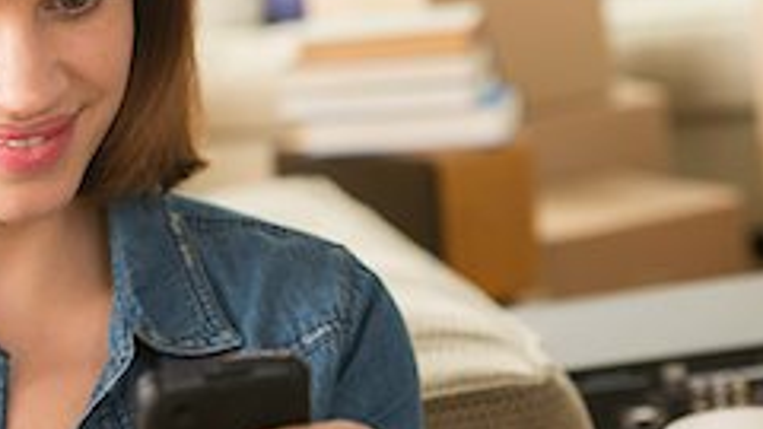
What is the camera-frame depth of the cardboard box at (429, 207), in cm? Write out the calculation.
Edge pixels: (281, 169), (532, 149)
Real span across the view: about 29.7 cm
Span in the image = sqrt((532 - 281)^2 + (169 - 149)^2) = 252 px
Focal length: about 2210 px
Depth = focal length * real span / span in the image = 2210 * 29.7 / 252 = 260.5 cm
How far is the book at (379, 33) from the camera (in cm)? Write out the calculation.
Edge pixels: (297, 45), (482, 26)
Real span across the view: about 22.7 cm
Span in the image = sqrt((482 - 297)^2 + (45 - 26)^2) = 186 px
Depth = focal length * real span / span in the image = 2210 * 22.7 / 186 = 269.7 cm
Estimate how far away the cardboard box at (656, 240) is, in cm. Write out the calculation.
Edge pixels: (536, 243), (749, 215)
Real span across the view: about 28.4 cm
Span in the image = sqrt((749 - 536)^2 + (243 - 215)^2) = 215 px
Depth = focal length * real span / span in the image = 2210 * 28.4 / 215 = 291.9 cm
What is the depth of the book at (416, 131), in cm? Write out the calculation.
Edge pixels: (282, 148), (521, 102)
Real span across the view: about 29.1 cm
Span in the image = sqrt((521 - 282)^2 + (148 - 102)^2) = 243 px
Depth = focal length * real span / span in the image = 2210 * 29.1 / 243 = 264.7 cm
